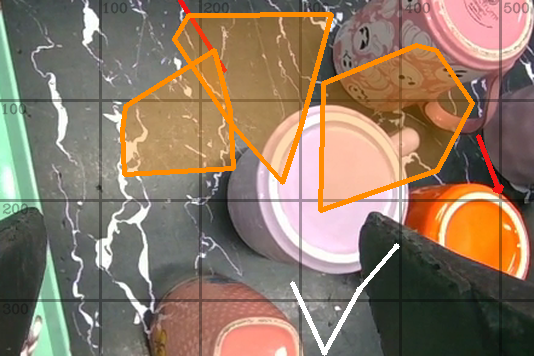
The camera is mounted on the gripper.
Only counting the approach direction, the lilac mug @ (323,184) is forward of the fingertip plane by 4.2 inches.
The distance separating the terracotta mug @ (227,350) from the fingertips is 5.4 inches.
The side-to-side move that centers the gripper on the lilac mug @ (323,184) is 2.8 inches right.
